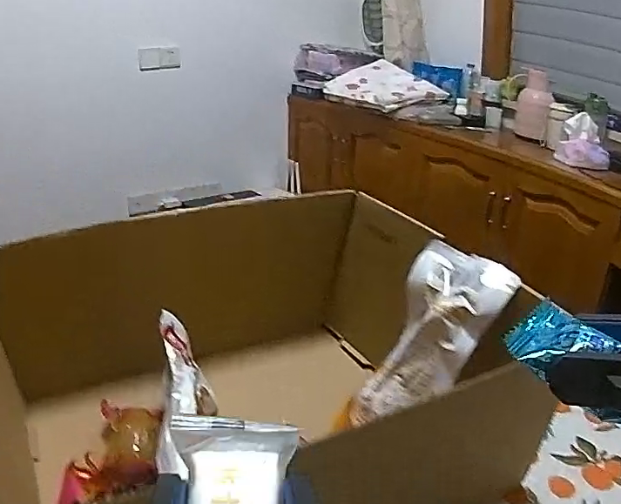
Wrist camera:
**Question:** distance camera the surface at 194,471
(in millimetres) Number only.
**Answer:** 107

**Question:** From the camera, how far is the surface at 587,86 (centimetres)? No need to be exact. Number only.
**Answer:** 162

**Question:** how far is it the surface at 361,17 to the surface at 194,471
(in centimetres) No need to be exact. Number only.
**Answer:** 254

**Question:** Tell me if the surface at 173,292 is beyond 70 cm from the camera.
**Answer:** No

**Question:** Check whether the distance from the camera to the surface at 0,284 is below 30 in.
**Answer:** Yes

